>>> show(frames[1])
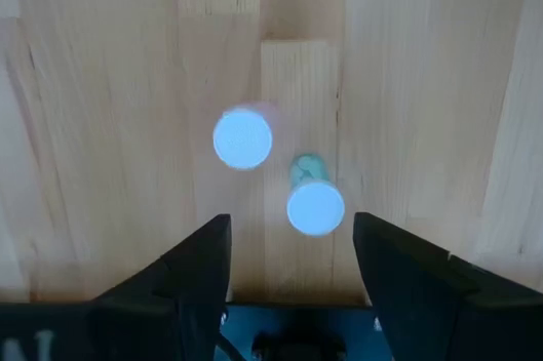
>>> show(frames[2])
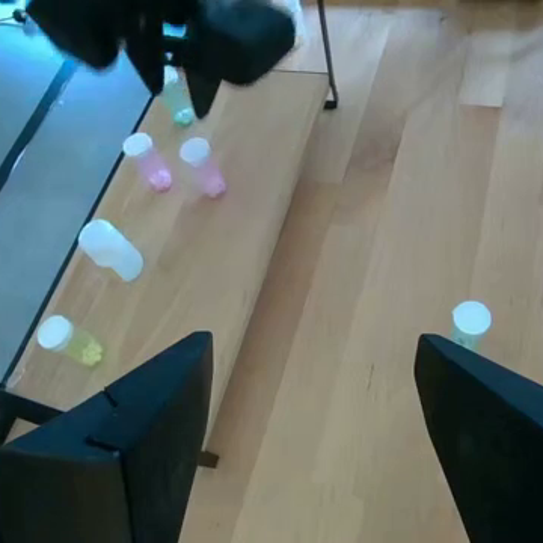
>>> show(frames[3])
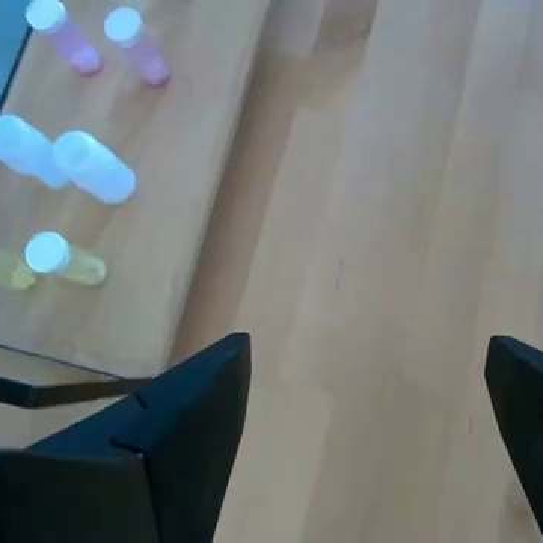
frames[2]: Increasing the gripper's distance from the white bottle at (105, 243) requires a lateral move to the right.
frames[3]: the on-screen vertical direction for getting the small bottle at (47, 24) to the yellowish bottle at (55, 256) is down
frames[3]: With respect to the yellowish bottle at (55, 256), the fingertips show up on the right side of the frame.
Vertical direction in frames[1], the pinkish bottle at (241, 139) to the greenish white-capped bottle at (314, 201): down.
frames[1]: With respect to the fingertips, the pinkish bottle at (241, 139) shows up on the left side of the frame.
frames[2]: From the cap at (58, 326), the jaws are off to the right as seen in the photo.
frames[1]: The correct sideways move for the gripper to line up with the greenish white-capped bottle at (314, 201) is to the right.
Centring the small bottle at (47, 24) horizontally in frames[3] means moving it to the right.
